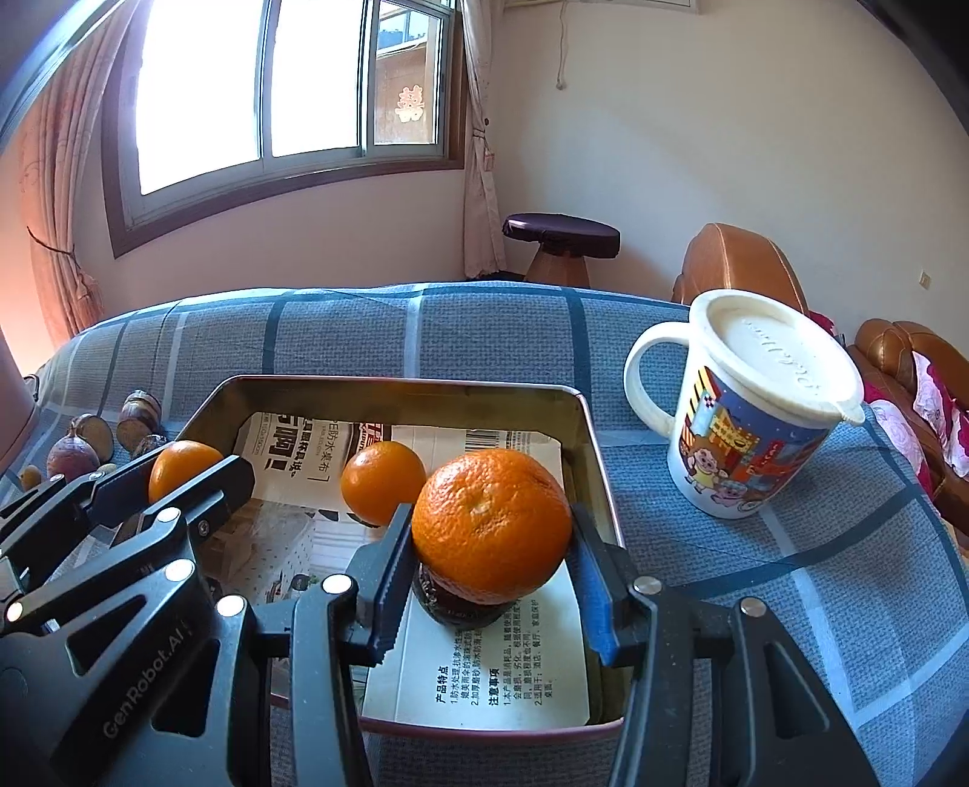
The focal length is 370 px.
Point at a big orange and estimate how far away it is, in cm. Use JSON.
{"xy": [492, 520], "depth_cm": 9.3}
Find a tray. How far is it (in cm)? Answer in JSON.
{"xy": [556, 411], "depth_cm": 18.9}
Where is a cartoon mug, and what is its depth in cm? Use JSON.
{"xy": [768, 381], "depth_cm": 11.4}
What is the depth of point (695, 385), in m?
0.152
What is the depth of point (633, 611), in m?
0.070
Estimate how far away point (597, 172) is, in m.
1.770
